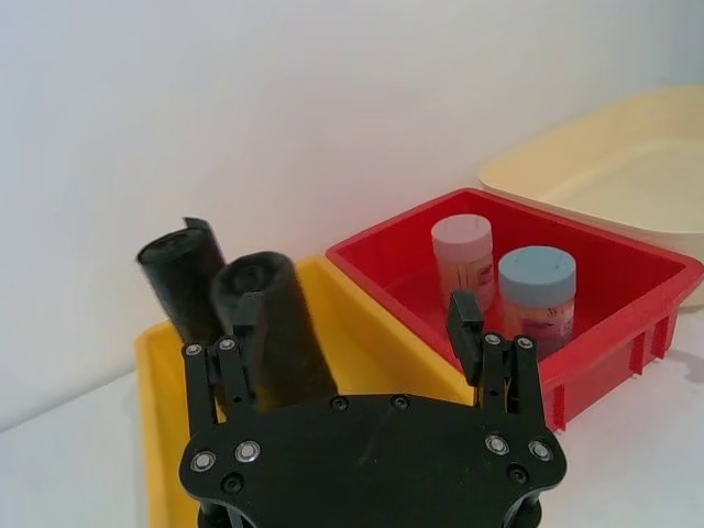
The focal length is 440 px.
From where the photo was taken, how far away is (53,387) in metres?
0.382

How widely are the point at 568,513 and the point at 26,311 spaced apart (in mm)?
408

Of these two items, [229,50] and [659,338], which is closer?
[659,338]

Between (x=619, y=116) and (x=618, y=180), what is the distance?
10.6 centimetres

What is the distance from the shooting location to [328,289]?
382mm

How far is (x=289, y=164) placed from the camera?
1.424 ft

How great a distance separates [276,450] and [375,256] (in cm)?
32.8

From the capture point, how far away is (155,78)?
13.90 inches

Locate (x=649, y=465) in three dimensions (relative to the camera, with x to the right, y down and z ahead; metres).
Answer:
(0.167, 0.118, 0.243)

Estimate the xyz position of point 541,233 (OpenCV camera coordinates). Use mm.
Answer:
(161, -20, 370)

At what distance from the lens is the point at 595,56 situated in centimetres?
59.8

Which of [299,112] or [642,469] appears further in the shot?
[299,112]

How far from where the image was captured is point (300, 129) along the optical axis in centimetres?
42.9

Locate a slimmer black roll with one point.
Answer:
(182, 275)

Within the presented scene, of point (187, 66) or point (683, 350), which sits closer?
point (683, 350)

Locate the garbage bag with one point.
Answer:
[279, 340]

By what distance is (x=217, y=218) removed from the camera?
0.411 meters

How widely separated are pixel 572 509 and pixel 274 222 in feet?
1.105

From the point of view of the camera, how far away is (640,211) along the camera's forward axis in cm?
49.8
